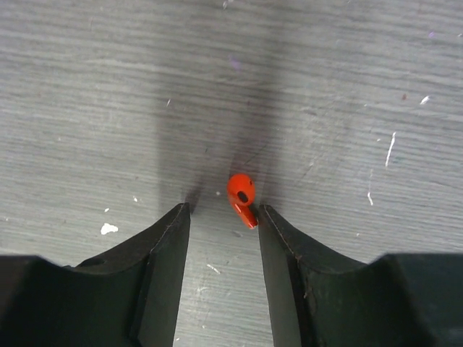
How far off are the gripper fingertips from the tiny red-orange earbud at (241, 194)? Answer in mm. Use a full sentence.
Measured at the fingertips, my distance to the tiny red-orange earbud at (241, 194) is 14 mm.
